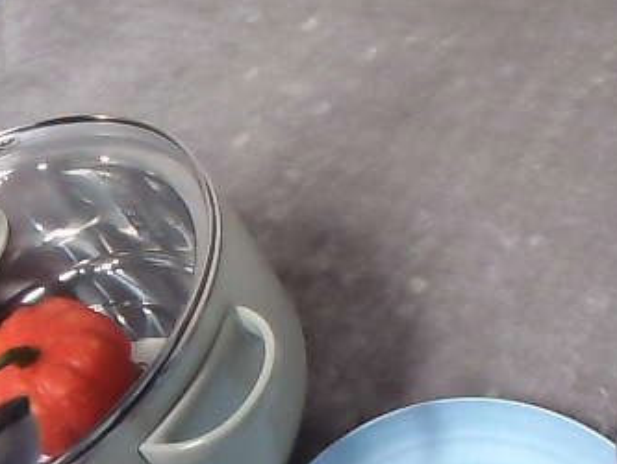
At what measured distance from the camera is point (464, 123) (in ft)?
1.848

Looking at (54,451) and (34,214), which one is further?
(34,214)

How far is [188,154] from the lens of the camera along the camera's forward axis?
1.349 feet

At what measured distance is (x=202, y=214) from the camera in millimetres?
388

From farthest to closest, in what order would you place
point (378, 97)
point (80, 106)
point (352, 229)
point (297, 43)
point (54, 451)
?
point (80, 106), point (297, 43), point (378, 97), point (352, 229), point (54, 451)

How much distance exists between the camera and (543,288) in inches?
17.82

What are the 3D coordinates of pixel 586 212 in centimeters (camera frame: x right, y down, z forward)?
(16.0, -1.1, 47.7)

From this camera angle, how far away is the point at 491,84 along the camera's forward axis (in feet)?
1.898

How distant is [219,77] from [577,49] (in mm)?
287

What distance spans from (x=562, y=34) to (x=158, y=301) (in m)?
0.336

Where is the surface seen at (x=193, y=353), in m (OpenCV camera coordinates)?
(-0.046, 0.049, 0.336)

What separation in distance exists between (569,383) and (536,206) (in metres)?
0.122

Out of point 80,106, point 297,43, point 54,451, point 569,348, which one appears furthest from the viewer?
point 80,106

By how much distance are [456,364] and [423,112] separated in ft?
0.695

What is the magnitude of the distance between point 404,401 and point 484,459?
0.057 m

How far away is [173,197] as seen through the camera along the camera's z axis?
432 millimetres

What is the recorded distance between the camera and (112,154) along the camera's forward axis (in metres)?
0.454

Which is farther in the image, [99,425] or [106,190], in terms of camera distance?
[106,190]

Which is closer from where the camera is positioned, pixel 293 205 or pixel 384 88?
pixel 293 205

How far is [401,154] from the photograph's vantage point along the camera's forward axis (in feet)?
1.847

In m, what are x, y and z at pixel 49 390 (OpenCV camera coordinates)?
(-0.117, 0.072, 0.380)

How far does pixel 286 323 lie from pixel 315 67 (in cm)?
31.1

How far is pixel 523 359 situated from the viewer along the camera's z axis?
16.85 inches
